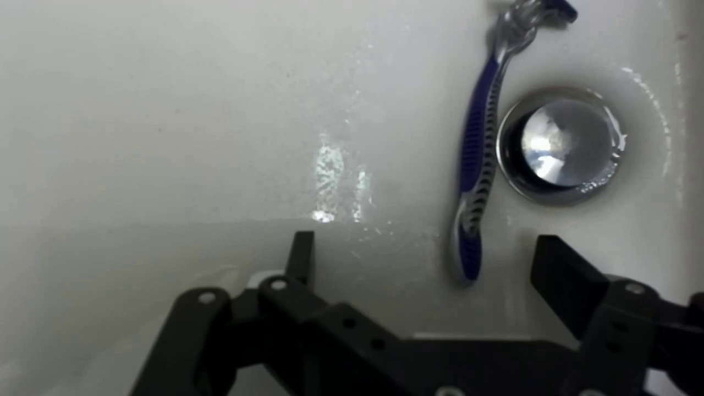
Question: Checking: how far is the surface at column 58, row 246 from the sink seen at column 165, row 137?
Answer: About 5.8 cm.

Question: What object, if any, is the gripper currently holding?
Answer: The gripper does not appear to be holding anything.

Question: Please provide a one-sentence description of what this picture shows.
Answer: A black gripper is positioned over a glossy white basin in which a blue and grey razor lies beside a round metal drain stopper.

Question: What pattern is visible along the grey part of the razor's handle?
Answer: A row of dark ridges

